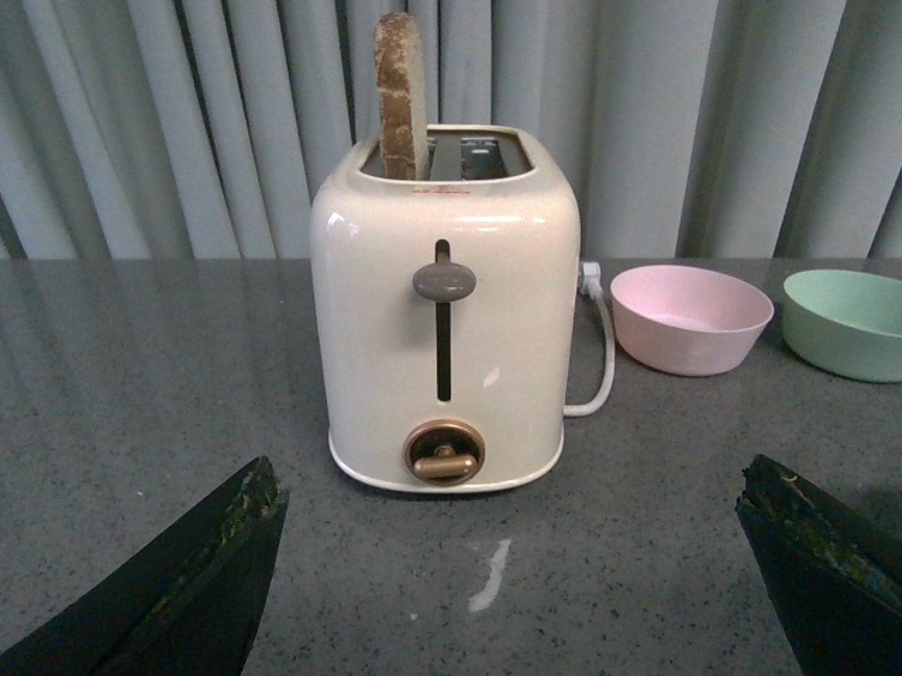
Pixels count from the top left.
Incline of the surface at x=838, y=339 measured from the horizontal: 76 deg
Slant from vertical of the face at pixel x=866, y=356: 15 deg
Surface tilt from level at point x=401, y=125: 74 deg
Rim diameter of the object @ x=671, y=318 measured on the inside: 11 cm
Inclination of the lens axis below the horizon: 29 deg
